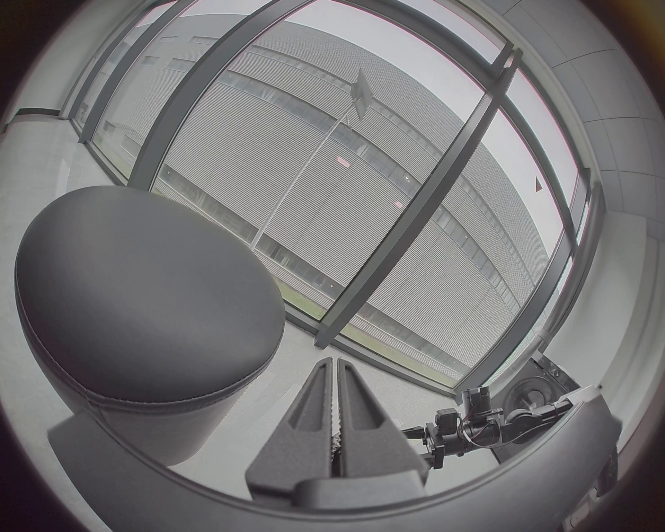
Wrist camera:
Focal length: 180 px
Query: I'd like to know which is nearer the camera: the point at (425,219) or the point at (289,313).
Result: point at (425,219)
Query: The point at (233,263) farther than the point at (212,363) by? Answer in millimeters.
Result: 108
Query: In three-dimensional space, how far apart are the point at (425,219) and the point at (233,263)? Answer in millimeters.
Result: 764
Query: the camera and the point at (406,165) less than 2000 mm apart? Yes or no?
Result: yes
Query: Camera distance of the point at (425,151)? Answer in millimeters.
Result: 724
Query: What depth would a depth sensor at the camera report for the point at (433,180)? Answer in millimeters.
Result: 722
